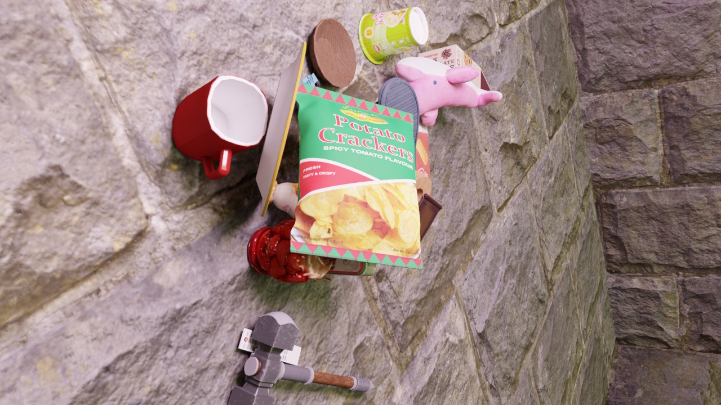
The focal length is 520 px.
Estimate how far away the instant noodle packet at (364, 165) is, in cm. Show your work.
Edge pixels: (356, 98), (356, 260)
Physical span ≈ 22.8 cm
Span in pixels = 260 - 98 = 162 px
Distance from the camera = focal length × physical span / span in pixels = 520 × 22.8 / 162 = 73.2 cm
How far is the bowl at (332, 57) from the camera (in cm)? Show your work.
Edge pixels: (323, 19), (340, 88)
Physical span ≈ 12.2 cm
Span in pixels = √((340 - 323)² + (88 - 19)²) = 71 px
Distance from the camera = focal length × physical span / span in pixels = 520 × 12.2 / 71 = 89.4 cm
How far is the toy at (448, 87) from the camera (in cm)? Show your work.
Edge pixels: (395, 66), (502, 97)
Physical span ≈ 23.0 cm
Span in pixels = √((502 - 395)² + (97 - 66)²) = 111 px
Distance from the camera = focal length × physical span / span in pixels = 520 × 23.0 / 111 = 107.7 cm
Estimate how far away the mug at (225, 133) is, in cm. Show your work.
Edge pixels: (186, 156), (256, 86)
Physical span ≈ 12.1 cm
Span in pixels = √((256 - 186)² + (156 - 86)²) = 99 px
Distance from the camera = focal length × physical span / span in pixels = 520 × 12.1 / 99 = 63.6 cm
